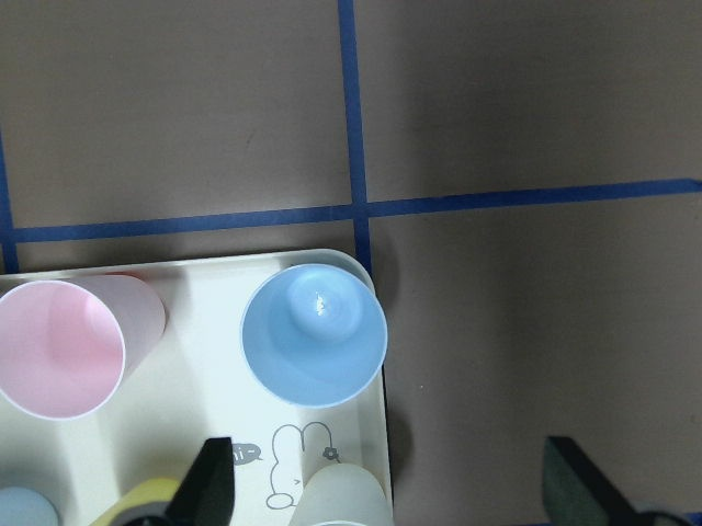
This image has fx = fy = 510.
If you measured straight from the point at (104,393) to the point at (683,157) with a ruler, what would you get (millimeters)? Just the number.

386

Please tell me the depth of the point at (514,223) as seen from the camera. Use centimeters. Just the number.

33.9

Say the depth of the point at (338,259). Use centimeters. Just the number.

33.5

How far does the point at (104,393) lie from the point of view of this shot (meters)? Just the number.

0.284

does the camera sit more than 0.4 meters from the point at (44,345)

no

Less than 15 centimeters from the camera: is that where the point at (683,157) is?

no

